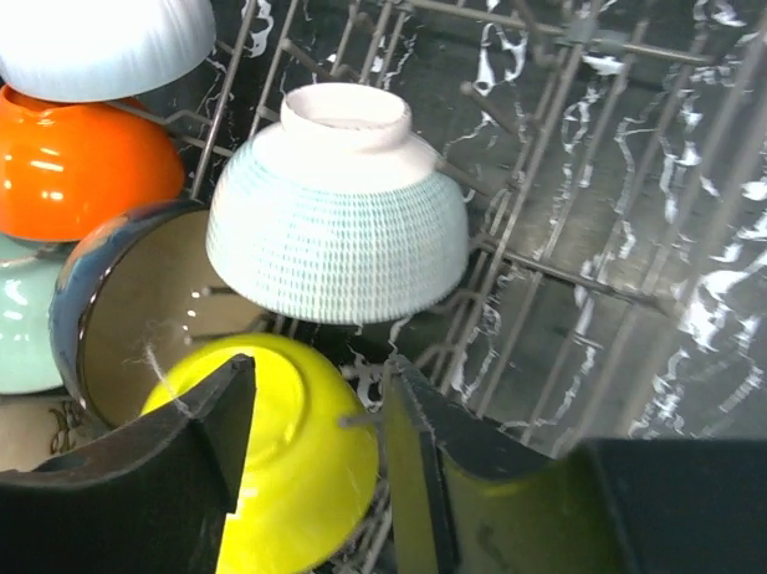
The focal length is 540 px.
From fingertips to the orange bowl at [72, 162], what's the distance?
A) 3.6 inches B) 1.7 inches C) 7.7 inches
C) 7.7 inches
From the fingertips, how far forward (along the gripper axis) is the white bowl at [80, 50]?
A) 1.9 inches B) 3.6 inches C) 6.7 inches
C) 6.7 inches
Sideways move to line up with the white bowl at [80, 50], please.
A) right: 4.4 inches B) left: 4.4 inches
B) left: 4.4 inches
